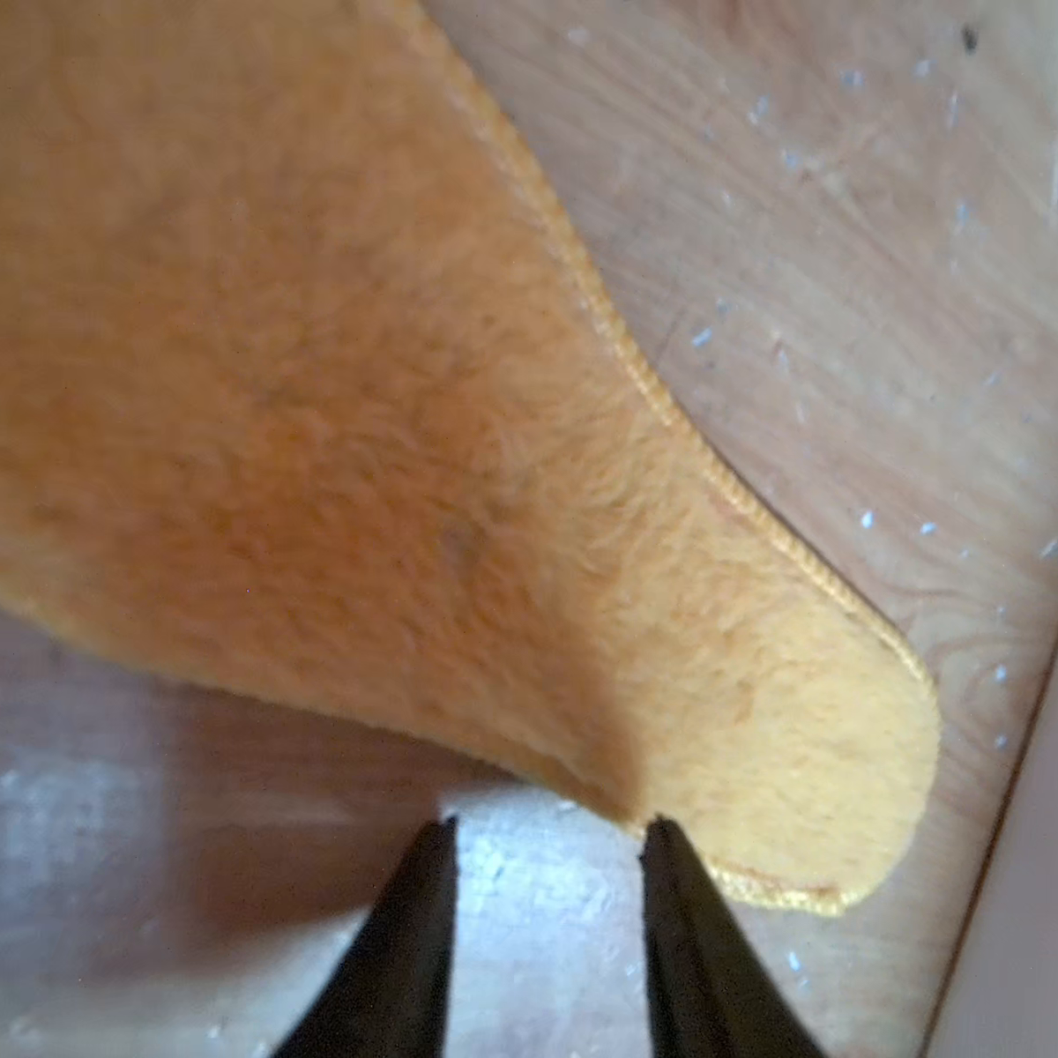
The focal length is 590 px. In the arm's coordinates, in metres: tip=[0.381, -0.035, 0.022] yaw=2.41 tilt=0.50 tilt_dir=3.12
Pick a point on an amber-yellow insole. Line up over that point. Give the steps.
Amber-yellow insole: at (337, 398)
Where the gripper would land: (522, 822)
Offset right in the image: about -0.028 m
Offset up in the image: about 0.067 m
Image right, in the arm's axes = (cos(yaw), sin(yaw)) = (cos(2.41), sin(2.41)) = (-0.744, 0.668)
Image up, in the arm's axes = (-sin(yaw), cos(yaw)) = (-0.668, -0.744)
Move = offset right * image right + offset up * image up = -0.028 * (-0.744, 0.668) + 0.067 * (-0.668, -0.744) = (-0.024, -0.069) m
Target = tip + move = (0.381, -0.035) + (-0.024, -0.069) = (0.357, -0.104) m
Distance to move = sqrt((-0.024)^2 + (-0.069)^2) = 0.073 m
Lined up before the move (within 0.02 m)? 0.073 >= 0.02, so no
